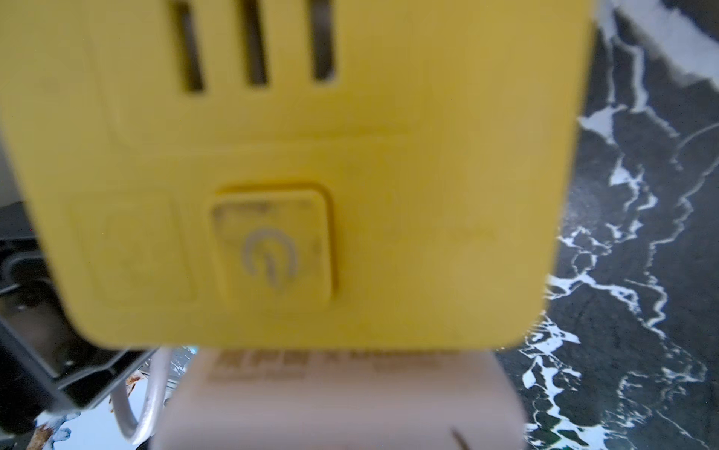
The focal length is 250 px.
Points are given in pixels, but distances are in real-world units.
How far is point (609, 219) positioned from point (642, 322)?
0.176 ft

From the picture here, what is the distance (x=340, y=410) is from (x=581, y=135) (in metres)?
0.114

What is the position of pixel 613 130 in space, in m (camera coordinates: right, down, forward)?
(0.087, -0.030, 0.090)

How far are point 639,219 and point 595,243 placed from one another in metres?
0.015

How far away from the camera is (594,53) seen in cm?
8.2

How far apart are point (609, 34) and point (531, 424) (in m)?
0.213

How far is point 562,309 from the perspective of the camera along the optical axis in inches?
5.10

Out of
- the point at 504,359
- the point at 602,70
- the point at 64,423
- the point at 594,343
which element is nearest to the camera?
the point at 602,70

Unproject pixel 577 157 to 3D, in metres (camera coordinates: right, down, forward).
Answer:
(0.081, -0.023, 0.098)

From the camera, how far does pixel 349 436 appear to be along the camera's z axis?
50 mm

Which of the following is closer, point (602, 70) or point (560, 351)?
point (602, 70)

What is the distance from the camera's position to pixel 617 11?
0.076 m

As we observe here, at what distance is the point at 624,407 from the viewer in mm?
145

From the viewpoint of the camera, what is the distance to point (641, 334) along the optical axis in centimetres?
12.2

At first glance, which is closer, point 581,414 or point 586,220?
point 586,220

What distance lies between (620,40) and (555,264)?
81 millimetres

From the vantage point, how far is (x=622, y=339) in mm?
126

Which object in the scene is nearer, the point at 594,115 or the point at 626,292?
the point at 594,115

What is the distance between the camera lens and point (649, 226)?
0.101 meters

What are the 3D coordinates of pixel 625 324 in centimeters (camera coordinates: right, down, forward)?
(12.3, 4.3, 12.3)

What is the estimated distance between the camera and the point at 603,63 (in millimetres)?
83

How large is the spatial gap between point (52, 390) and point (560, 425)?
0.257 m

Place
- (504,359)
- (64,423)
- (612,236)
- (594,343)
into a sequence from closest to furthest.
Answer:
(612,236)
(594,343)
(504,359)
(64,423)
